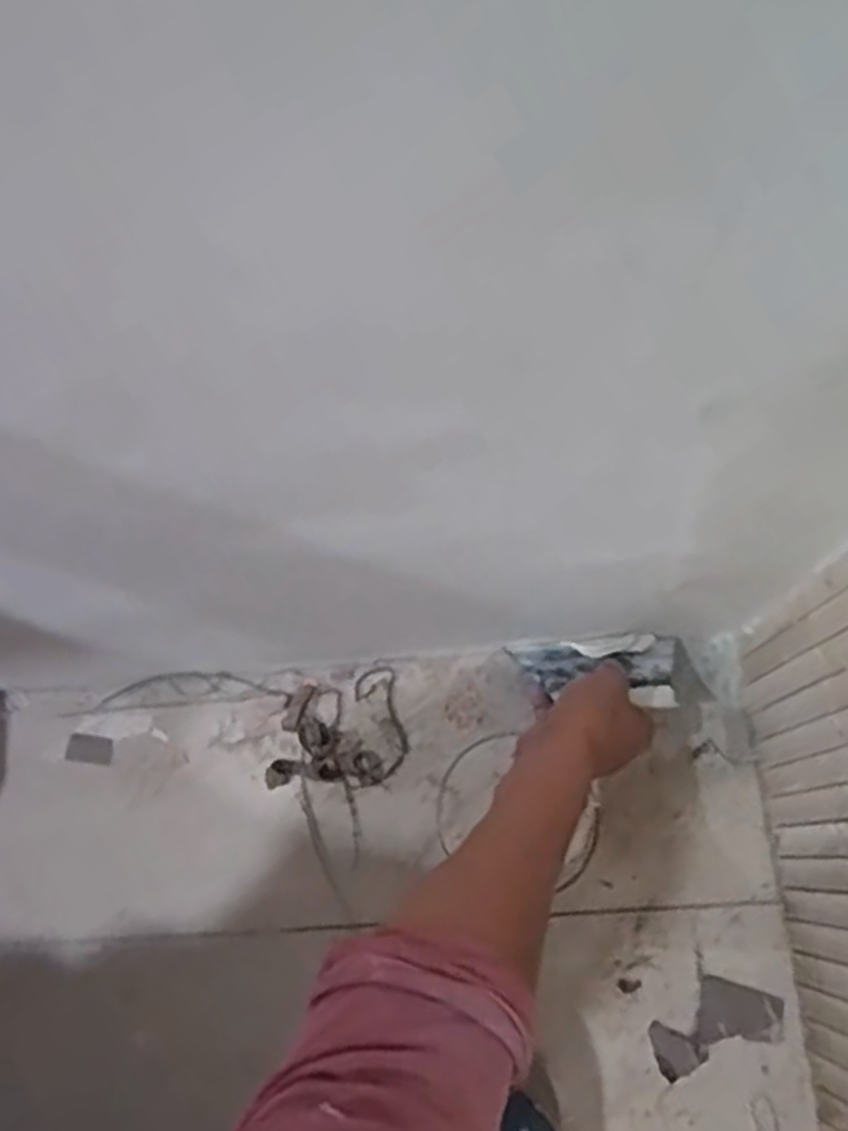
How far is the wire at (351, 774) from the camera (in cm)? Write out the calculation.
Edge pixels: (394, 667), (340, 908)
Physical size ≈ 19.8 cm
Size in pixels = √((394 - 340)² + (908 - 667)²) = 247 px
Focal length ≈ 880 px
Distance = focal length × physical size / size in pixels = 880 × 19.8 / 247 = 70.5 cm
